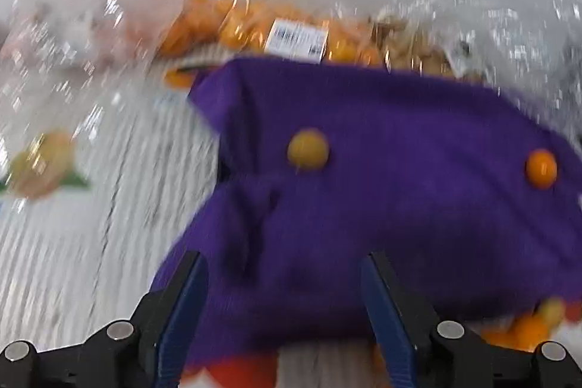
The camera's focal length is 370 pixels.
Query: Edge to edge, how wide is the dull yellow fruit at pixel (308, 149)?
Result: 28 mm.
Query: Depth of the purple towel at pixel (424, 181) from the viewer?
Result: 266 mm.
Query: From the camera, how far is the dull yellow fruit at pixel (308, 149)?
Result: 244 mm.
